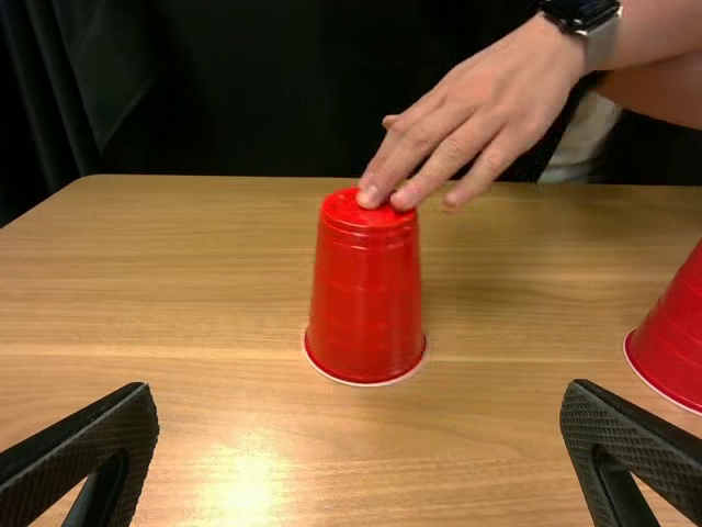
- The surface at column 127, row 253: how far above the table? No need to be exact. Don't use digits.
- Zero centimetres.
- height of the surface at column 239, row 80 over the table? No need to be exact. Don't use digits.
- Twelve centimetres.
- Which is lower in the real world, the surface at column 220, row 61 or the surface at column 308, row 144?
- The surface at column 308, row 144.
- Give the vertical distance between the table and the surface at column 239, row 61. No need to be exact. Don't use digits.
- Fourteen centimetres.
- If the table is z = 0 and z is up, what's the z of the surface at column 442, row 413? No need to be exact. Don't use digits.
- Zero centimetres.
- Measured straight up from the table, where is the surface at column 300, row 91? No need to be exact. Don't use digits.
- Ten centimetres.
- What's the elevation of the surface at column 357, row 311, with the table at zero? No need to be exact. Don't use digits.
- Six centimetres.
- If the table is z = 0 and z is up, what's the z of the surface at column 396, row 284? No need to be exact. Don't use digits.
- Seven centimetres.
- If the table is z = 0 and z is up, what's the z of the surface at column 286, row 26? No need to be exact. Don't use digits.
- Nineteen centimetres.
